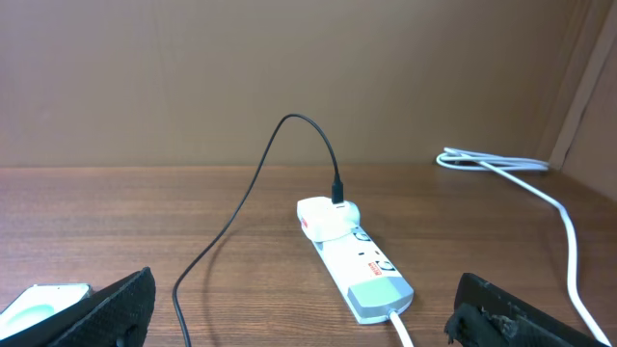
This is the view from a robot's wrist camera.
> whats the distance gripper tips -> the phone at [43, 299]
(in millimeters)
355 millimeters.
